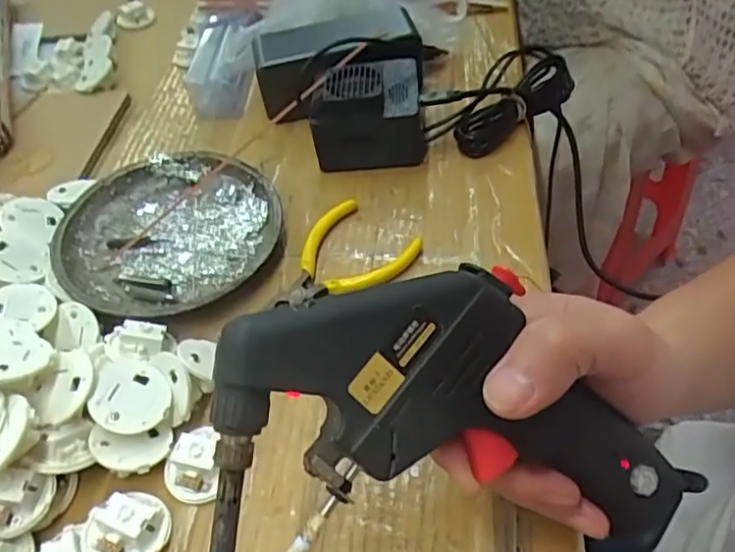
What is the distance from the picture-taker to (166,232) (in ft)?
1.339

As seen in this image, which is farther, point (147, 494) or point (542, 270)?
point (542, 270)

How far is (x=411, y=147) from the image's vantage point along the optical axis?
17.34 inches

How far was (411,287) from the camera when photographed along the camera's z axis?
0.220m

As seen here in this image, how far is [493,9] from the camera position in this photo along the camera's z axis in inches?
22.06

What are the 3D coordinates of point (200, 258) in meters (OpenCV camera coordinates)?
(-0.109, -0.011, 0.388)

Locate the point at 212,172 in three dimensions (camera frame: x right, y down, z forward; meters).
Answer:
(-0.112, -0.075, 0.426)

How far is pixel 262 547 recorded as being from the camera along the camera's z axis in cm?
27.8

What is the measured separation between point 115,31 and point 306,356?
520 mm

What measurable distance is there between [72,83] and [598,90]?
1.950 feet

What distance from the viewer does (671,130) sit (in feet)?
2.552

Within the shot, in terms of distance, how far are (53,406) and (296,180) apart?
8.54 inches

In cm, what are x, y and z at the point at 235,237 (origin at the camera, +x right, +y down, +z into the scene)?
(-8.9, -2.6, 39.9)

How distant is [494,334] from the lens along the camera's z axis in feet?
0.725

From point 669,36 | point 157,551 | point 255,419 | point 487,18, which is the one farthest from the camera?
point 669,36

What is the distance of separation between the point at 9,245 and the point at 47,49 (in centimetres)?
31.1

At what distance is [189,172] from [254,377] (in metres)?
0.276

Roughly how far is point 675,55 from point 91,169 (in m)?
0.681

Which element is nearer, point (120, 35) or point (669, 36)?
point (120, 35)

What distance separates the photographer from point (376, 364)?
0.206m

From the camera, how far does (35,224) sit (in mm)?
388

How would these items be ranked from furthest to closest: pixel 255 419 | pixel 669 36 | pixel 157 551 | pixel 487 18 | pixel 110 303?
pixel 669 36 > pixel 487 18 > pixel 110 303 > pixel 157 551 > pixel 255 419

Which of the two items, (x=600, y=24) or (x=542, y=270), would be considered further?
(x=600, y=24)
